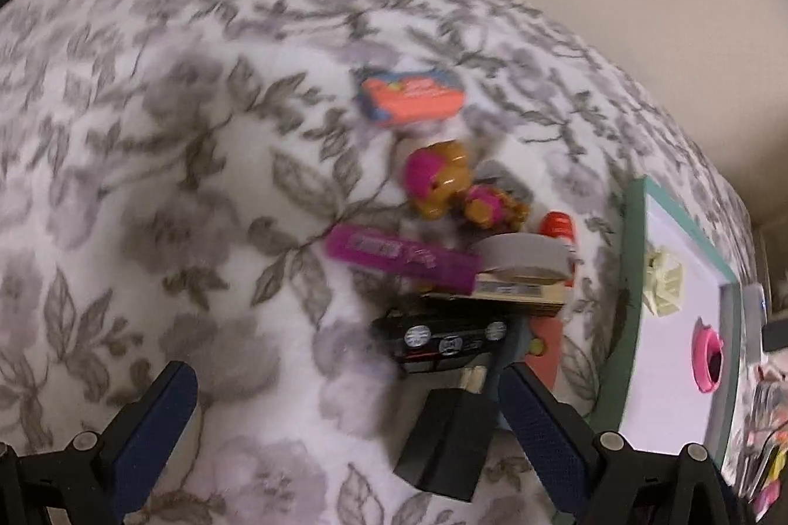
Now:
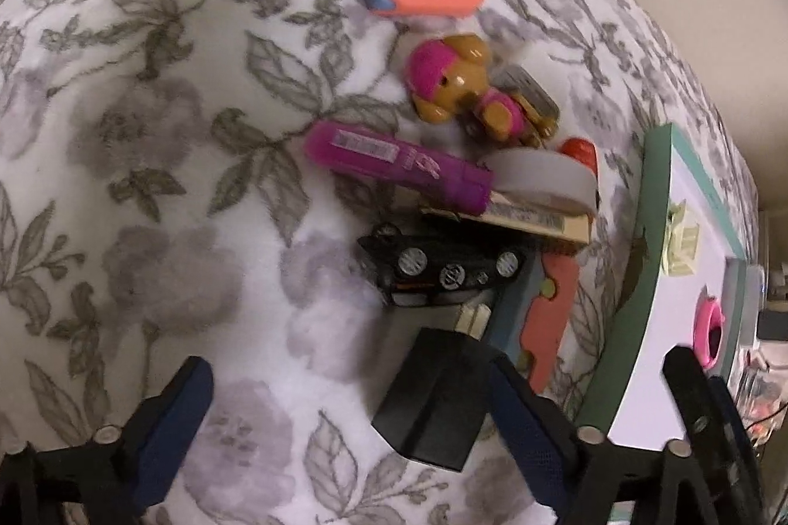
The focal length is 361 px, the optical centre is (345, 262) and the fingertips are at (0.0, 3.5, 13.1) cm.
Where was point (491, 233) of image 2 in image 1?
[482, 306]
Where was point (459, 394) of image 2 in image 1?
[464, 436]
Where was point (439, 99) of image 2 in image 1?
[431, 200]
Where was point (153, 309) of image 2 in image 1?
[206, 382]
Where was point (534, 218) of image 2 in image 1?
[516, 290]
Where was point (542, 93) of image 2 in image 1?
[518, 181]
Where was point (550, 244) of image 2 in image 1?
[534, 309]
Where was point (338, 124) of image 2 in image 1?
[352, 228]
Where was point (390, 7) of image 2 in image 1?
[388, 118]
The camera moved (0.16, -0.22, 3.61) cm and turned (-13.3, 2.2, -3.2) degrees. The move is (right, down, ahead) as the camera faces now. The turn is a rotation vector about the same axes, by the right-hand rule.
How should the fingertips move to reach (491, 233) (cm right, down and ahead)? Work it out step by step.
In image 1: (482, 306)
Lens distortion: small
Without the rotation = (482, 306) rotated by (13.3, -2.2, 3.2) degrees = (466, 229)
Shift in x = 466 − 491 = -25 px
Pixels from centre = 466 − 345 = 121 px
Depth = (focal length × move right − pixels from centre × move ahead) ÷ shift = (361 × 0.16 − 121 × 3.61) ÷ (-25) = (57.76 − 436.81) ÷ (-25) = -379.05 ÷ (-25) = 15.2 cm
Right of the camera ≈ 6.6 cm
Down from the camera ≈ -1.3 cm
Offset = (right, down, depth) − fingertips = (6.6, -1.3, 15.2) − (0.0, 3.5, 13.1) = (6.6, -4.8, 2.1) cm
Would the fingertips close on that exact spot? no
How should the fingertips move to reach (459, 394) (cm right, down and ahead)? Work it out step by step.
In image 1: (464, 436)
Lens distortion: too large to triangulate
Depth ≈ 11.9 cm
Right of the camera ≈ 4.1 cm
Down from the camera ≈ 4.8 cm
Offset = (right, down, depth) − fingertips = (4.1, 4.8, 11.9) − (0.0, 3.5, 13.1) = (4.1, 1.3, -1.2) cm
Would the fingertips close on that exact spot? maybe
